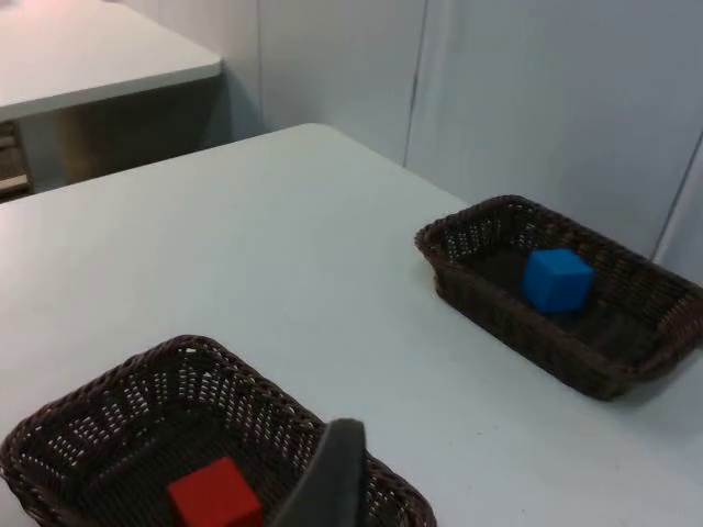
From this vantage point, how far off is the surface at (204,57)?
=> Around 133.7 cm.
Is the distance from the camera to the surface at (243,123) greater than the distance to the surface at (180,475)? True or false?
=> True.
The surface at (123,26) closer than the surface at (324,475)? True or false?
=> False.
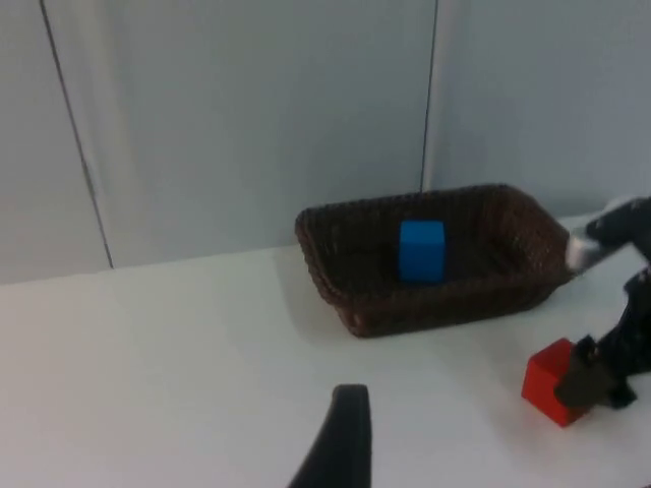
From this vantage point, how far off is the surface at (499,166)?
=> Around 81.6 cm.
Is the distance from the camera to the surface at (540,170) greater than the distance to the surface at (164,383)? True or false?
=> True.
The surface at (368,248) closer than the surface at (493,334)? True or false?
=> False.
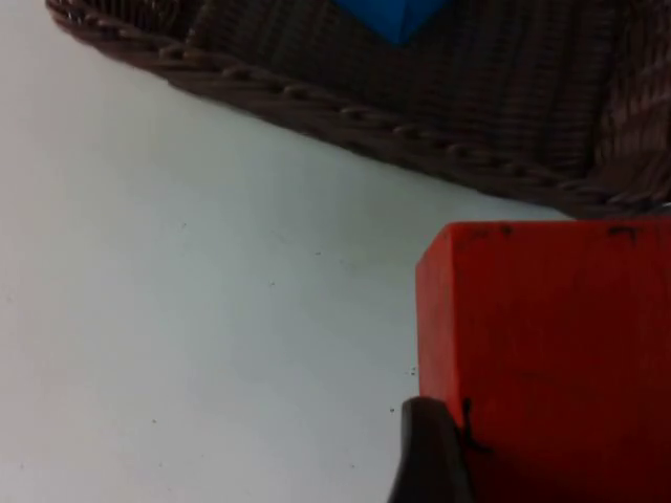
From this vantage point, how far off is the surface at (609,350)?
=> Around 10.5 cm.
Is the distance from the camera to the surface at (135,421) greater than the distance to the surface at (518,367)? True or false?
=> True.
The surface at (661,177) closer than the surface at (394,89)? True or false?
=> True.
